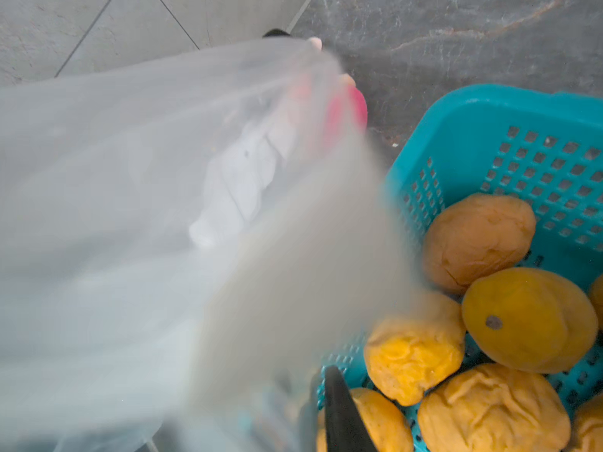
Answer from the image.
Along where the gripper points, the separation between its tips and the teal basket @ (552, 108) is 10.5cm.
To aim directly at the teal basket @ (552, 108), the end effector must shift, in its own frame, up.
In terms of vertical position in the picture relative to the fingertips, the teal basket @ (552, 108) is further up.
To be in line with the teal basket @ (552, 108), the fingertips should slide 14.2cm to the right.
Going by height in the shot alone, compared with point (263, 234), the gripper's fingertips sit lower.
